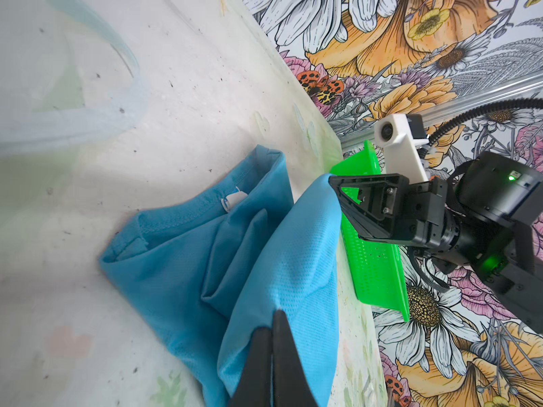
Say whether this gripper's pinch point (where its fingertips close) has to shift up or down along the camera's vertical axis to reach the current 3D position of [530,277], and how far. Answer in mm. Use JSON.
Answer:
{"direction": "down", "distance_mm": 24}

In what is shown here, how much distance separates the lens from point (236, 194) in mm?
200

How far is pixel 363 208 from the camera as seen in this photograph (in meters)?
0.246

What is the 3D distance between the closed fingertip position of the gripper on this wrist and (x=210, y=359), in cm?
7.2

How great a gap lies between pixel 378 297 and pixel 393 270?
0.072m

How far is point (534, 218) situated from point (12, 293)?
0.408 meters

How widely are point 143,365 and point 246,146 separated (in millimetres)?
189

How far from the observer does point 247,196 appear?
0.196 metres

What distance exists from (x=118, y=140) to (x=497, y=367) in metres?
0.891

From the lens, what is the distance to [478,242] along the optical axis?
0.269m

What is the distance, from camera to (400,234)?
234 mm

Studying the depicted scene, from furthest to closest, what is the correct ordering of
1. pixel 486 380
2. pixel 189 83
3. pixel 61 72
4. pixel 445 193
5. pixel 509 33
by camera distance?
pixel 486 380 > pixel 509 33 > pixel 445 193 > pixel 189 83 > pixel 61 72

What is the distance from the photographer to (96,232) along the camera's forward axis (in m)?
0.113

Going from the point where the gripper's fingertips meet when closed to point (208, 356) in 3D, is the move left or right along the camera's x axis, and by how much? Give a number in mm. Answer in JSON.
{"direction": "left", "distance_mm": 39}

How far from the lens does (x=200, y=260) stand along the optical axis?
0.154 meters

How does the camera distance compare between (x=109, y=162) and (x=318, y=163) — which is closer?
(x=109, y=162)

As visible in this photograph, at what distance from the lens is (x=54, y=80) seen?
109 mm

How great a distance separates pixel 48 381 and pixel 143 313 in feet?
0.126

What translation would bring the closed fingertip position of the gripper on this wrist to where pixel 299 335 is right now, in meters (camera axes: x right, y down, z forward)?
(0.013, 0.015, 0.022)

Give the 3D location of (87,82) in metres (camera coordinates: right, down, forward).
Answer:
(-0.098, -0.060, 0.121)

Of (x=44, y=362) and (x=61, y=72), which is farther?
(x=61, y=72)

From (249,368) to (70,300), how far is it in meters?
0.086

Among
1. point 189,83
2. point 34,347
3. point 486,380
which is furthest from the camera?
point 486,380

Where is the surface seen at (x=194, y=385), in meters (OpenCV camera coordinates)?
(-0.046, 0.103, 0.143)

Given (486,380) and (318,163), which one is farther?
(486,380)

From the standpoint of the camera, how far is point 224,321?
0.157 meters

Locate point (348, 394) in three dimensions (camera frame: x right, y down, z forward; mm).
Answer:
(120, 278, 362)
